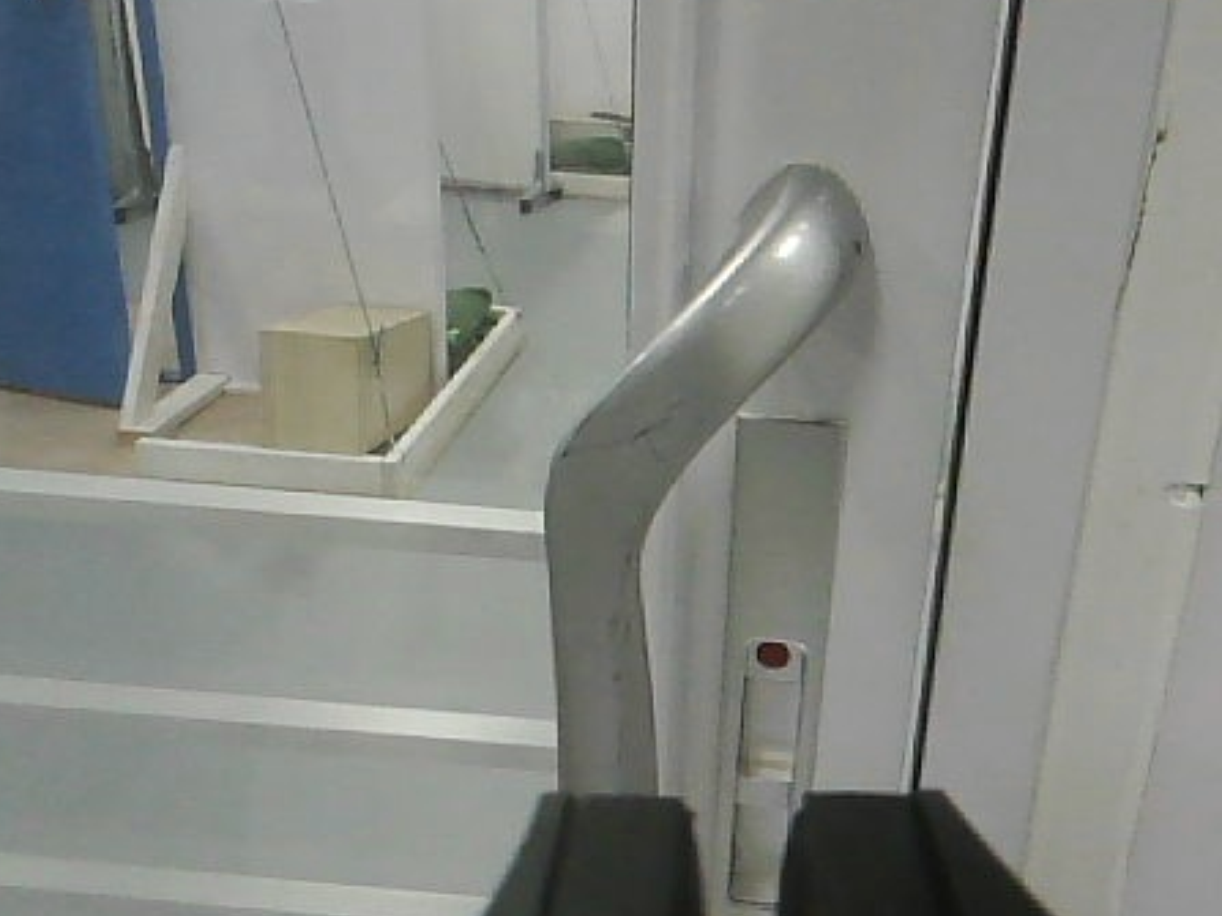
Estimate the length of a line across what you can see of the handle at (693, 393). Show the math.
True size ~ 14.4 cm
Edges: (557, 750), (778, 173)
Size in pixels = sqrt((778 - 557)**2 + (750 - 173)**2) = 618 px
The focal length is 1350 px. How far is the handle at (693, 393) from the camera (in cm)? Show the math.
Distance from the camera = focal length * true size / size in pixels = 1350 * 14.4 / 618 = 31.5 cm
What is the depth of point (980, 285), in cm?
32.3
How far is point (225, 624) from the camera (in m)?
0.378
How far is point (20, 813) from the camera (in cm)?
40.4
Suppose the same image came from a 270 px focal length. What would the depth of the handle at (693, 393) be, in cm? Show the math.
Distance from the camera = focal length * true size / size in pixels = 270 * 14.4 / 618 = 6.3 cm
